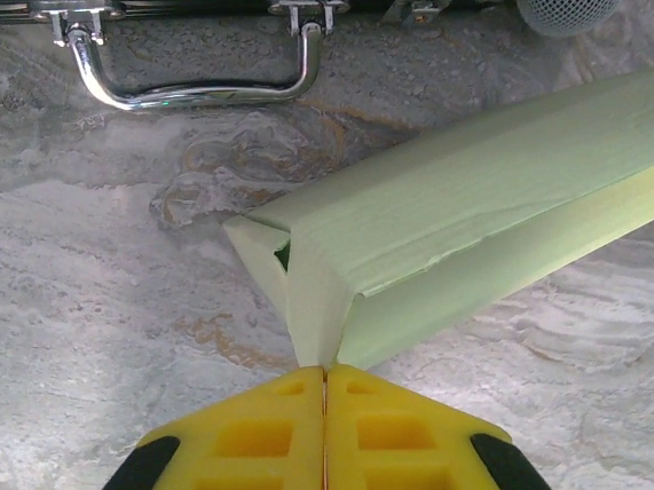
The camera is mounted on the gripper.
Is the case handle at (196, 89) leftward or rightward of the gripper? Answer: My answer: left.
Where does the case handle at (196, 89) lie vertically with respect to the gripper's line of approach, according to the wrist camera? Answer: The case handle at (196, 89) is 38 mm up.
Depth estimate for the case handle at (196, 89), please. Answer: I'd say 205 mm.
